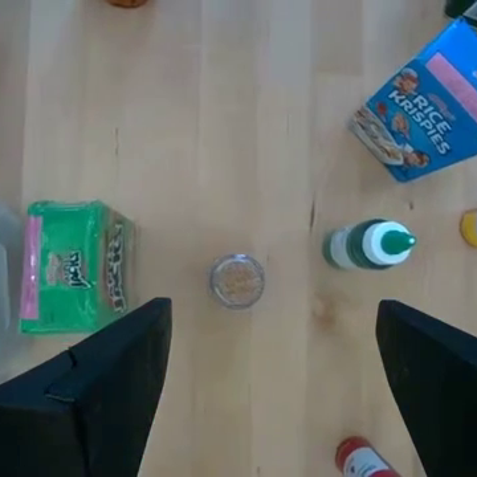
**Question:** How far does the camera sit from the small round jar seen at (x=236, y=280)? No need to be exact.
**Answer:** 12 inches

